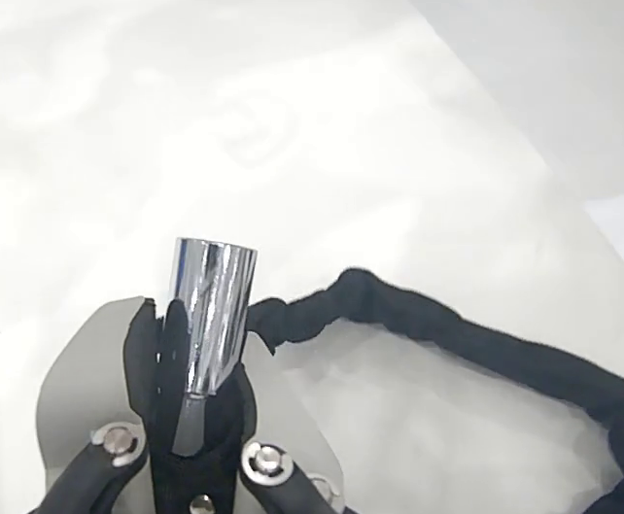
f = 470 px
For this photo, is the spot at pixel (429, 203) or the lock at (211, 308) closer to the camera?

lock at (211, 308)

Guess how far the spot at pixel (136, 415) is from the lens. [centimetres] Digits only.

8.7

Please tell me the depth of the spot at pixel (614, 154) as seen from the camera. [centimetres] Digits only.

141.8

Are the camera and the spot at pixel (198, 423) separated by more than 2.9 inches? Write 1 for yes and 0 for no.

1

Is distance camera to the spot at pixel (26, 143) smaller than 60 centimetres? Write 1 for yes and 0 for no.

1

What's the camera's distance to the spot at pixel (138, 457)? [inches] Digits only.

3.1

